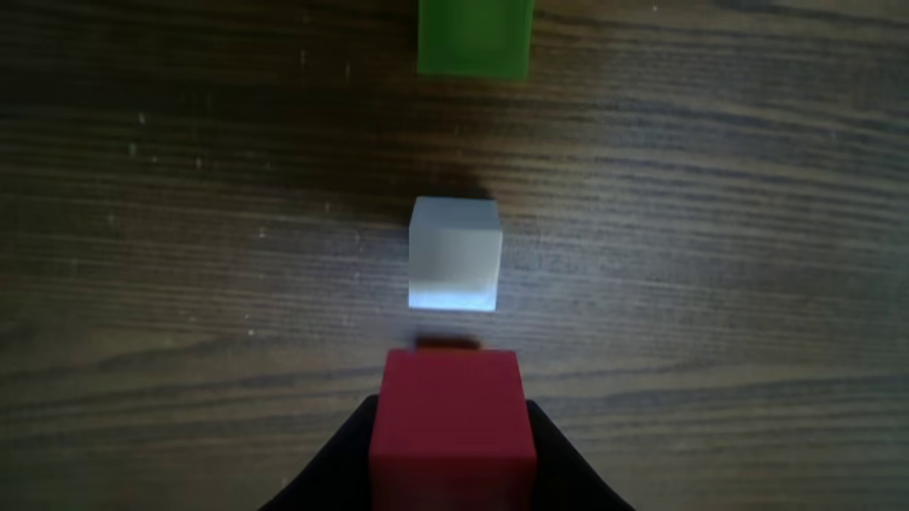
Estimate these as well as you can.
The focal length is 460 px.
Let's figure out how wide the pale grey-white cube at [455, 254] is. I need it in centimetres. Just the number. 2.5
From where the camera stands, is the pale grey-white cube at [455, 254] or the green cube at [476, 34] closer? green cube
How far away does the red cube at [453, 420] sit from the point where this was shot? I need it in centimetres. Just the number. 8.0
